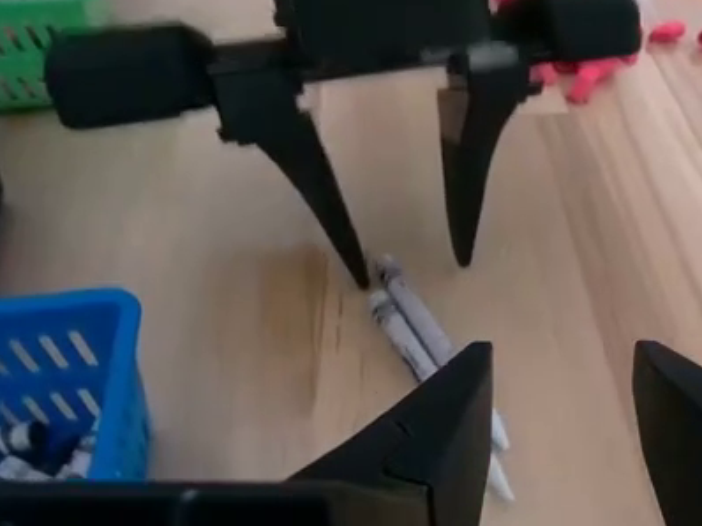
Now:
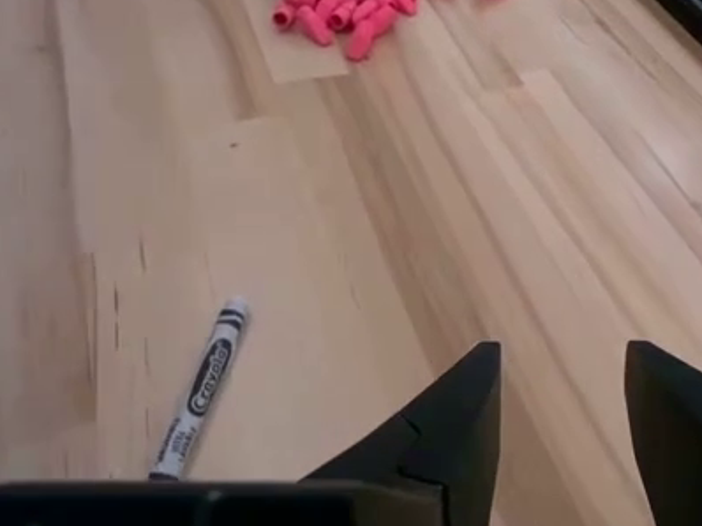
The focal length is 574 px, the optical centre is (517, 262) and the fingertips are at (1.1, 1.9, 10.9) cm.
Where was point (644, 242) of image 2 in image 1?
out of view
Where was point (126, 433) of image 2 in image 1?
[335, 429]
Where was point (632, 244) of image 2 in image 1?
out of view
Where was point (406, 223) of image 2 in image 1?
[613, 271]
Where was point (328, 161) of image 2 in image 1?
[543, 197]
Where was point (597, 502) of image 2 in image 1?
out of view
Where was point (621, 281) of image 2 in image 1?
out of view
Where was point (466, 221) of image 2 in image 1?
[674, 279]
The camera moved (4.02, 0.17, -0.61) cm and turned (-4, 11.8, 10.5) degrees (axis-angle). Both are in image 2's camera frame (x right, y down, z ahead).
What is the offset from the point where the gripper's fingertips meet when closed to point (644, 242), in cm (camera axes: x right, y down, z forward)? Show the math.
Same point in image 1: out of view, so can't triangulate
Depth by eye ≈ 28.5 cm
Right of the camera = (x - centre x) * depth / focal length = (644 - 517) * 28.5 / 574 = 6.3 cm
Down from the camera = (y - centre y) * depth / focal length = (242 - 262) * 28.5 / 574 = -1.0 cm
From the fingertips = (right, down, depth) - fingertips = (6.3, -1.0, 28.5) - (1.1, 1.9, 10.9) = (5.2, -2.9, 17.6) cm
Between the fingers? no
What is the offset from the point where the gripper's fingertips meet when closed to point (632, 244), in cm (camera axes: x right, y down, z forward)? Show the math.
Same point in image 1: out of view, so can't triangulate
Depth by eye ≈ 28.3 cm
Right of the camera = (x - centre x) * depth / focal length = (632 - 517) * 28.3 / 574 = 5.7 cm
Down from the camera = (y - centre y) * depth / focal length = (244 - 262) * 28.3 / 574 = -0.9 cm
From the fingertips = (right, down, depth) - fingertips = (5.7, -0.9, 28.3) - (1.1, 1.9, 10.9) = (4.6, -2.8, 17.4) cm
Between the fingers? no
